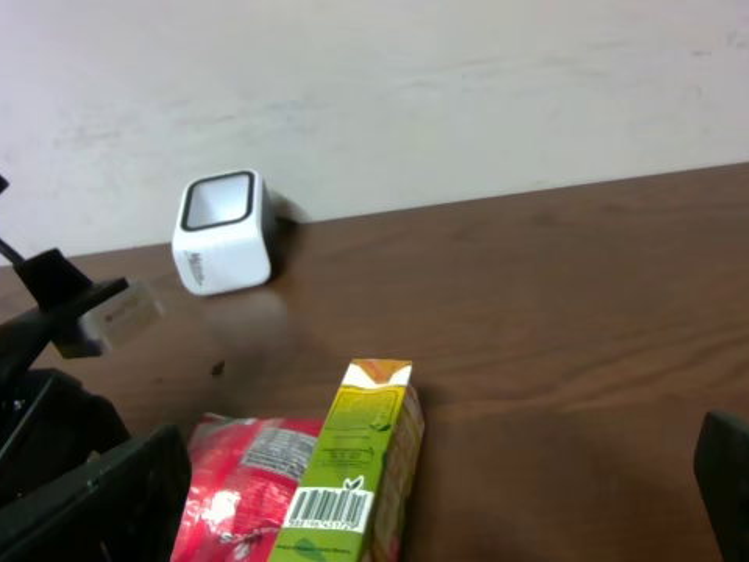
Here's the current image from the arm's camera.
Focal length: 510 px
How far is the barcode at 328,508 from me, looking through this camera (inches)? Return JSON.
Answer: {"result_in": 8.5}
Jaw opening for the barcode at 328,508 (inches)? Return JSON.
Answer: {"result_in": 0.6}
